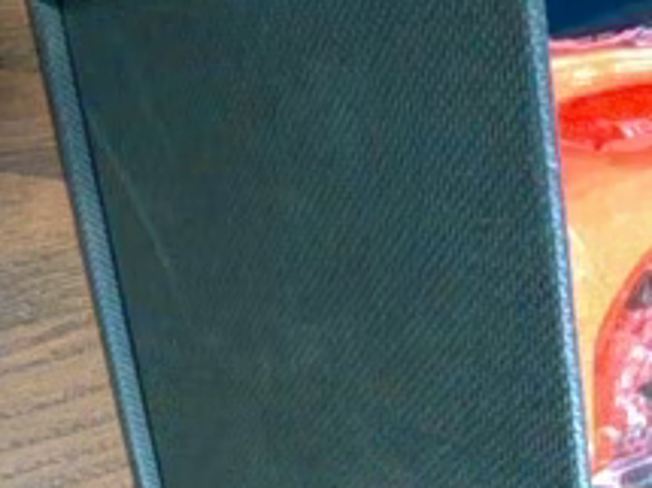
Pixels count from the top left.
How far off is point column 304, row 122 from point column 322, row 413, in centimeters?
3.6 cm
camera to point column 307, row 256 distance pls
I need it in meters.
0.113 m
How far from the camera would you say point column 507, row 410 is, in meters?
0.098 m
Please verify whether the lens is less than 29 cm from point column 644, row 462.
yes
